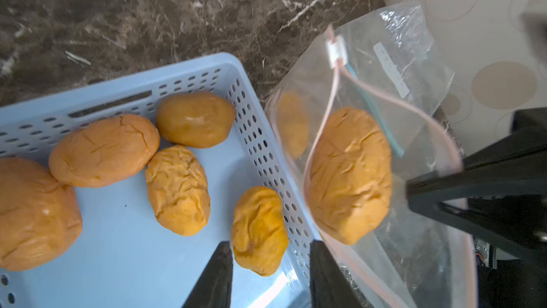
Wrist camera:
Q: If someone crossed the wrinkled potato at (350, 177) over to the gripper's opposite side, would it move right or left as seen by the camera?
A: Left
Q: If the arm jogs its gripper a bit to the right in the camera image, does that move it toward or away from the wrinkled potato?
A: Toward
